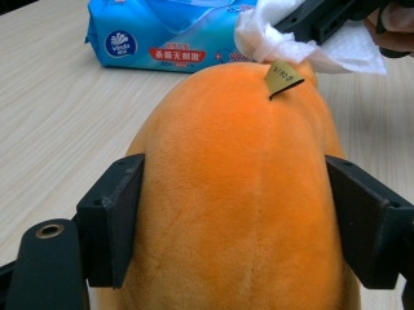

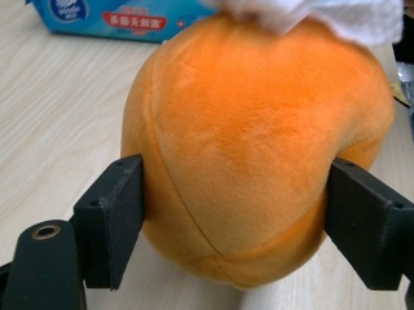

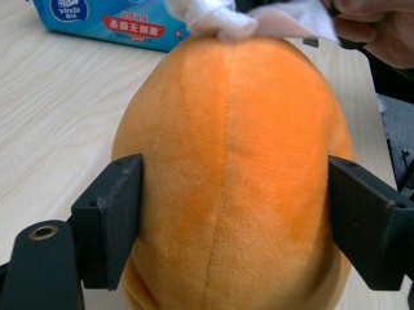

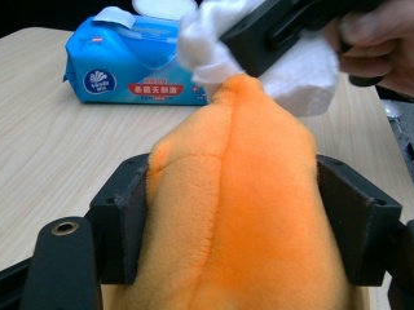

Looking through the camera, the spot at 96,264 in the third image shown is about 0.07 metres away.
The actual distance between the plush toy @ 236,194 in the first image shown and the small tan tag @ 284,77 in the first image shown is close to 0.04 metres.
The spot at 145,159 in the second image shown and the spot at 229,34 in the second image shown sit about 0.05 metres from each other.
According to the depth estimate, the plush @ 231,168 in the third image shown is 0.07 metres from the camera.
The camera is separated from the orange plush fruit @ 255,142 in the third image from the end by 0.07 metres.
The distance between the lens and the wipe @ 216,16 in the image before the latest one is 0.10 metres.
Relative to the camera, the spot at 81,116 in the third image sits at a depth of 0.22 metres.
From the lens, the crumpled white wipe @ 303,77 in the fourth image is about 0.12 metres away.
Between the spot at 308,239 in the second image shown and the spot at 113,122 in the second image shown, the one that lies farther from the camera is the spot at 113,122 in the second image shown.
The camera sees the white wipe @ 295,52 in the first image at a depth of 0.12 metres.
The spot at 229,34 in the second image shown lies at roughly 0.08 metres from the camera.
